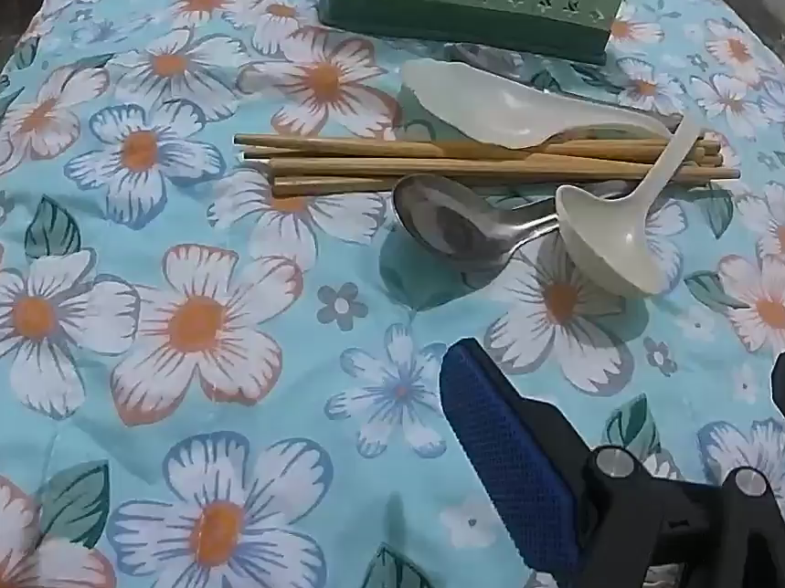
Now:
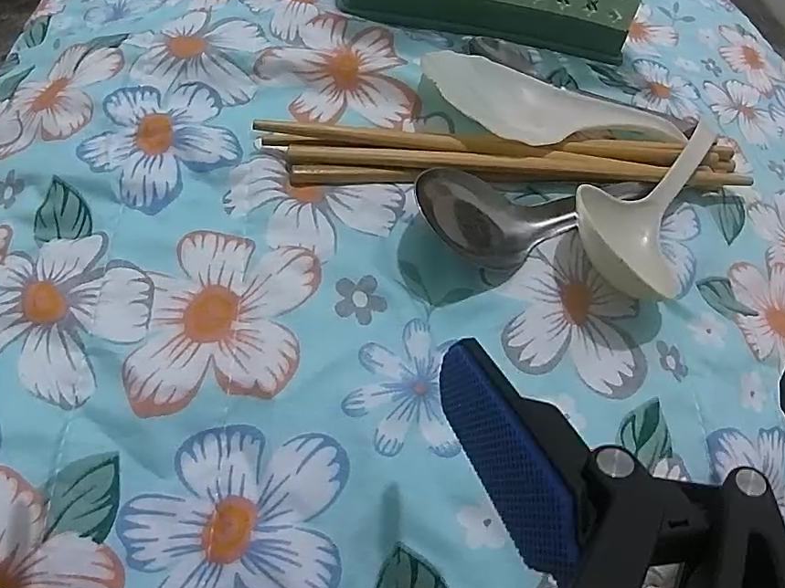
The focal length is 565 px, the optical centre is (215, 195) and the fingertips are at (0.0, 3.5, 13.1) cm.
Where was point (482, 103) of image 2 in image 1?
[463, 109]
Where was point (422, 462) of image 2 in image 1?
[405, 463]
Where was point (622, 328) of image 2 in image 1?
[607, 326]
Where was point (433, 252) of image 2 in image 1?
[413, 257]
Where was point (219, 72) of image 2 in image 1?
[202, 88]
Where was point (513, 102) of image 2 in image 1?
[494, 107]
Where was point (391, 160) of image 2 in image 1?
[372, 168]
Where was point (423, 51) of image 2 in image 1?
[403, 60]
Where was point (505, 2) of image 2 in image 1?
[486, 7]
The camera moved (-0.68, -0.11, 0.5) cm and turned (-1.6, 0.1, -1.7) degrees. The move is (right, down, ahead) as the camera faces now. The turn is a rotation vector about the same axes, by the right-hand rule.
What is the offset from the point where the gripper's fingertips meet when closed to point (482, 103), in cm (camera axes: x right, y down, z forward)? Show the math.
Same point in image 1: (463, 109)
Lens distortion: too large to triangulate
Depth ~ 21.7 cm
Right of the camera ~ 11.3 cm
Down from the camera ~ -3.9 cm
Offset = (right, down, depth) - fingertips = (11.3, -3.9, 21.7) - (0.0, 3.5, 13.1) = (11.3, -7.4, 8.6) cm
If I closed now, would that point be between the fingertips? no
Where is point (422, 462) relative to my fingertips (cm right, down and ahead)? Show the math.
Same point in image 1: (405, 463)
Lens distortion: too large to triangulate
Depth ~ 14.1 cm
Right of the camera ~ 6.0 cm
Down from the camera ~ 7.7 cm
Offset = (right, down, depth) - fingertips = (6.0, 7.7, 14.1) - (0.0, 3.5, 13.1) = (6.0, 4.2, 1.0) cm
If I closed now, would that point be between the fingertips? no
